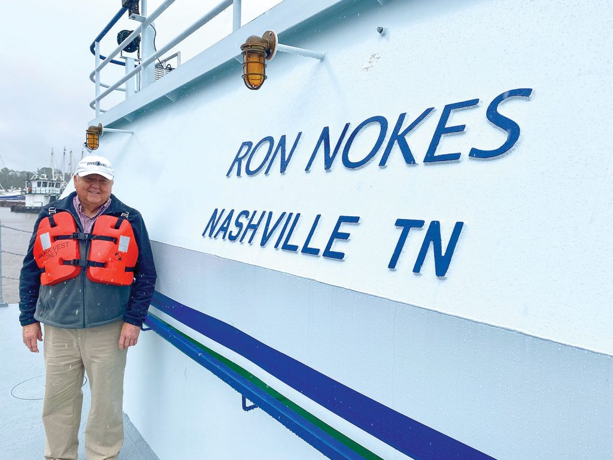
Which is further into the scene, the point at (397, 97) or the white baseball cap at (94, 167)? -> Farther: the white baseball cap at (94, 167)
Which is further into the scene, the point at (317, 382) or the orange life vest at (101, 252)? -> Farther: the orange life vest at (101, 252)
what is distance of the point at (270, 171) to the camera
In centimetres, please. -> I'd estimate 238cm.
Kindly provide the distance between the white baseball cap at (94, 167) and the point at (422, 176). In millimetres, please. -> Estimated: 1747mm.
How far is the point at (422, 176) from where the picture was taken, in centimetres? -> Maybe 181cm.
